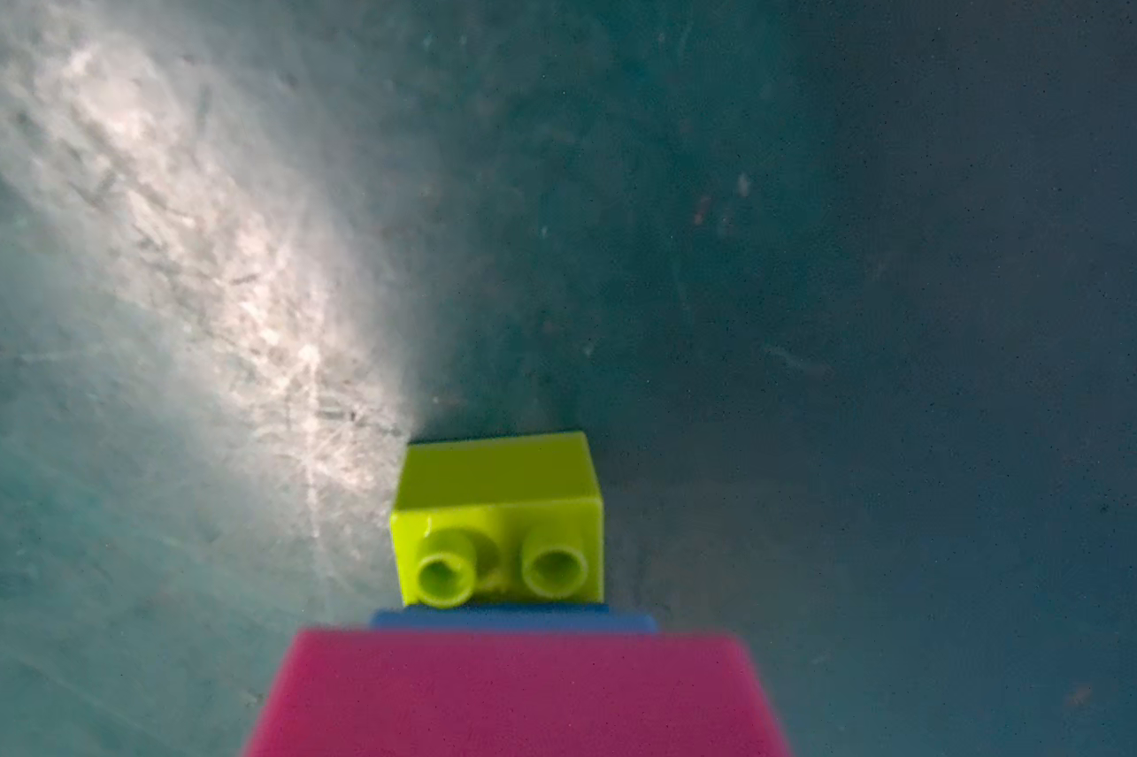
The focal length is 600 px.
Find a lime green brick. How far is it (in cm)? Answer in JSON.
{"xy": [498, 504], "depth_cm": 8.6}
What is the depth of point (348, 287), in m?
0.09
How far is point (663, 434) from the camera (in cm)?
10.5
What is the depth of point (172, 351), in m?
0.10
